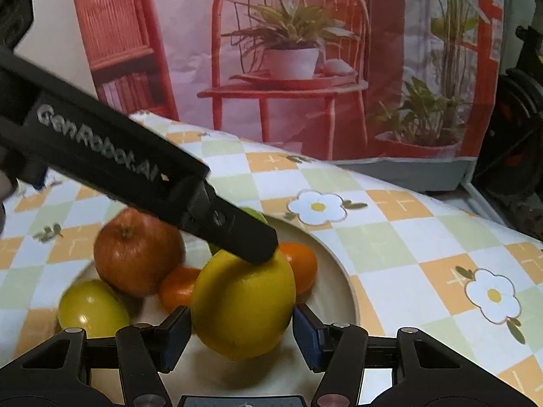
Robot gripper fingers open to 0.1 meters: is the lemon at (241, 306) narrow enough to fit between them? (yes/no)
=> yes
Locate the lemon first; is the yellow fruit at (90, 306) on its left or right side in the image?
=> left
